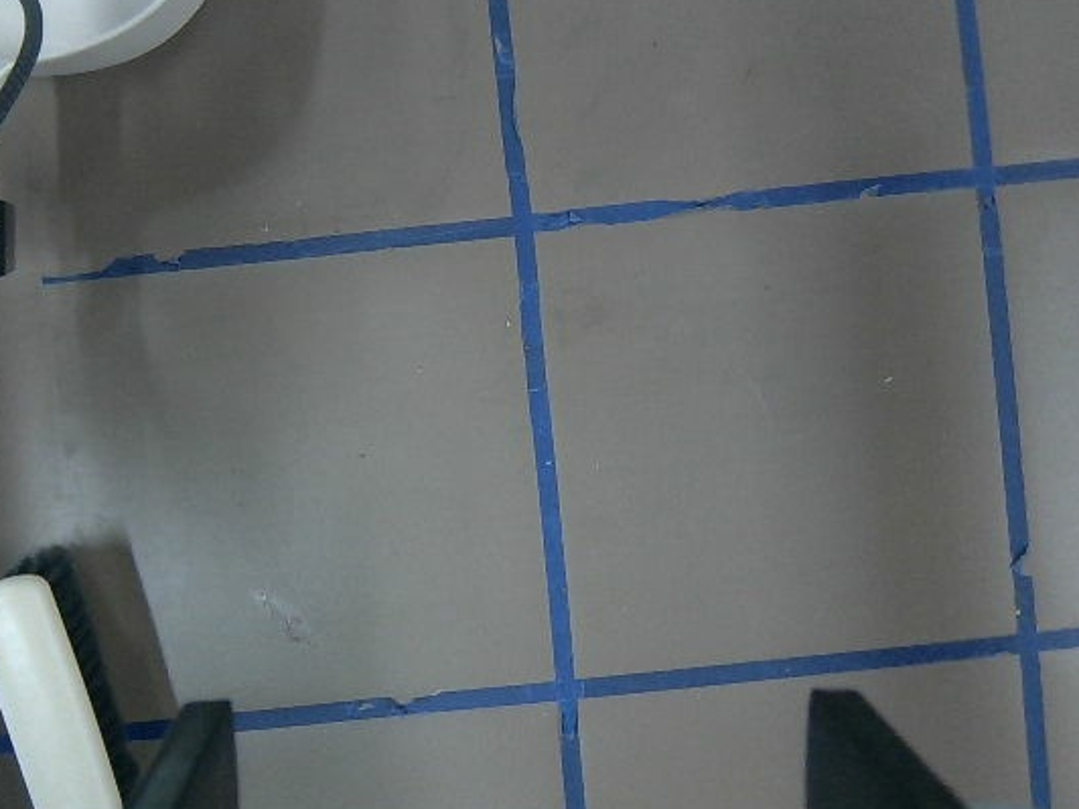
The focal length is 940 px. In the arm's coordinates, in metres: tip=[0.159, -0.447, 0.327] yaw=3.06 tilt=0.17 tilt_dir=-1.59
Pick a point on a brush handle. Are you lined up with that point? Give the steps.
Brush handle: pixel (15, 615)
Spot straight below the gripper: (478, 525)
Error right in the picture ~ -0.216 m
Error up in the picture ~ -0.032 m
Picture right, in the arm's axes = (cos(yaw), sin(yaw)) = (cos(3.06), sin(3.06)) = (-0.997, 0.082)
Picture up, in the arm's axes = (-sin(yaw), cos(yaw)) = (-0.082, -0.997)
Move = error right * picture right + error up * picture up = -0.216 * (-0.997, 0.082) + (-0.032) * (-0.082, -0.997) = (0.218, 0.014) m
Target = tip + move = (0.159, -0.447) + (0.218, 0.014) = (0.377, -0.433) m
Distance to move = sqrt(0.218**2 + 0.014**2) = 0.218 m
Lined up (within 0.02 m)? 0.218 >= 0.02, so no
